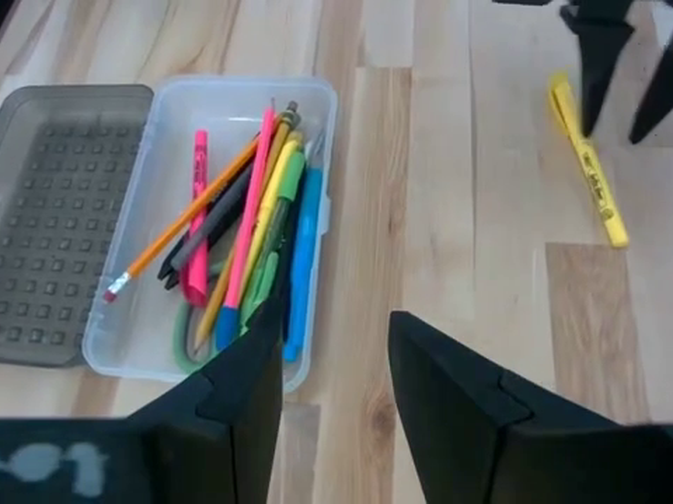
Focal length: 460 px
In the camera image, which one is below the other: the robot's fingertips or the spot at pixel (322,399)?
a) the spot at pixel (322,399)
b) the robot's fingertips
a) the spot at pixel (322,399)
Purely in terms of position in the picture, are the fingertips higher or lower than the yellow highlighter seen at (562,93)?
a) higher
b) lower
b) lower
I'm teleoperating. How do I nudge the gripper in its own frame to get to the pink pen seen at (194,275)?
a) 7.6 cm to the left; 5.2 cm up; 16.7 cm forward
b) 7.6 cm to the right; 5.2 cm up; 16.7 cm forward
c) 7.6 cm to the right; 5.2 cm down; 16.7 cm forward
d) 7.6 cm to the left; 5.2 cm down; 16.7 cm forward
d) 7.6 cm to the left; 5.2 cm down; 16.7 cm forward
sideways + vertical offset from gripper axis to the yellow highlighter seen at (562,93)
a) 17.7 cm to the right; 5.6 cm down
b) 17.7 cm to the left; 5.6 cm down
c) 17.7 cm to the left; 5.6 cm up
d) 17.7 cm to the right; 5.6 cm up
d) 17.7 cm to the right; 5.6 cm up
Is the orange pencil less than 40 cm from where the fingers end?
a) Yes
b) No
a) Yes
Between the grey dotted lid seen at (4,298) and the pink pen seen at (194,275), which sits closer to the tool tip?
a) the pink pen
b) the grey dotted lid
a) the pink pen
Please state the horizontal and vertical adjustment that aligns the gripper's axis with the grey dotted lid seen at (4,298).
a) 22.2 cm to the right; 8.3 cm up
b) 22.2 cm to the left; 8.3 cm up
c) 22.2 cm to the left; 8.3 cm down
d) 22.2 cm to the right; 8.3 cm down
c) 22.2 cm to the left; 8.3 cm down
